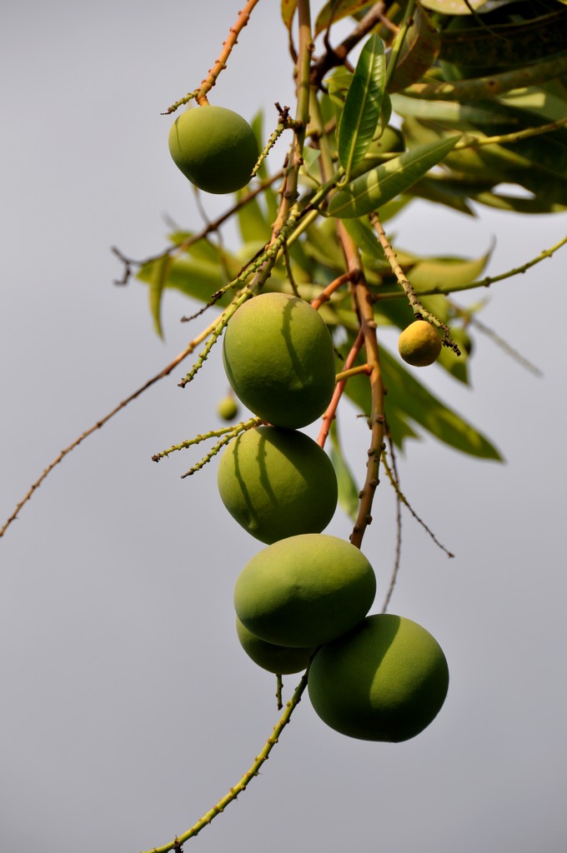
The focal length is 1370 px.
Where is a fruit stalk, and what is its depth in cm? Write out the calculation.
Location: (373, 381)
Edges: (340, 222), (360, 542)
Size in pixels = √((360 − 340)² + (542 − 222)²) = 321 px
True size ≈ 19.8 cm
Depth = focal length × true size ÷ size in pixels = 1370 × 19.8 ÷ 321 = 84.5 cm
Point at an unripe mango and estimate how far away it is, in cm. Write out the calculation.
Location: (380, 680)
Edges: (312, 699), (445, 661)
Size in pixels = √((445 − 312)² + (699 − 661)²) = 138 px
True size ≈ 7.7 cm
Depth = focal length × true size ÷ size in pixels = 1370 × 7.7 ÷ 138 = 76.4 cm
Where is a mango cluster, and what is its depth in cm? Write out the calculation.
Location: (296, 553)
Edges: (245, 304), (368, 737)
Size in pixels = √((368 − 245)² + (737 − 304)²) = 450 px
True size ≈ 25.7 cm
Depth = focal length × true size ÷ size in pixels = 1370 × 25.7 ÷ 450 = 78.2 cm
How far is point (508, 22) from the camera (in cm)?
105.2
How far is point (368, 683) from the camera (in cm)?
75.5
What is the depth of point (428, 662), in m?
0.768
